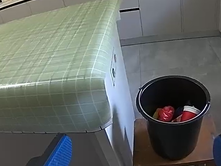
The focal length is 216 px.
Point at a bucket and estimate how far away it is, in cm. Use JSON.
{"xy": [172, 135], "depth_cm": 66.7}
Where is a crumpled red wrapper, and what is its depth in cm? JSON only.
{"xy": [165, 112], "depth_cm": 76.1}
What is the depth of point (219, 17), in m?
2.204
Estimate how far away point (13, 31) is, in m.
0.884
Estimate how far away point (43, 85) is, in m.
0.501
